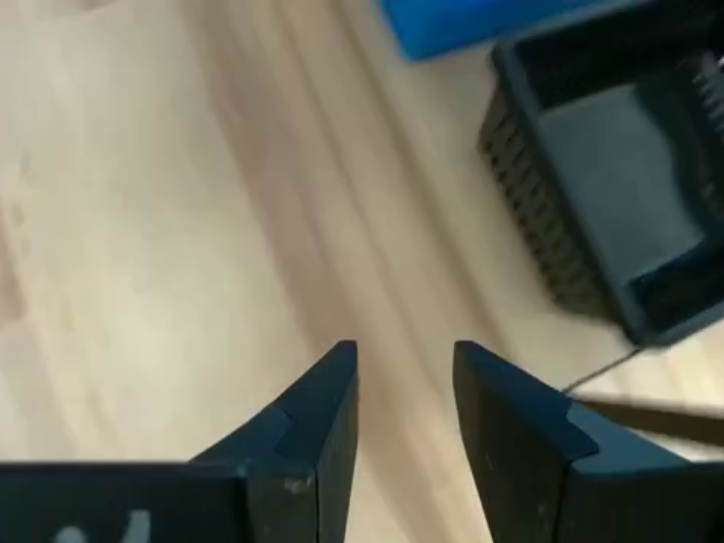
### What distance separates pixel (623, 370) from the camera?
Around 257 millimeters.

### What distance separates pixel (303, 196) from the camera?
Around 245 millimeters.

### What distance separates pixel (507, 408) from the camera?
Around 75 millimeters.

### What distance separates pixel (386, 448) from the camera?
Around 228 millimeters.

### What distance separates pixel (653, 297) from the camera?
Around 187 millimeters.

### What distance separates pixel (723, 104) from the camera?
Around 232 millimeters.

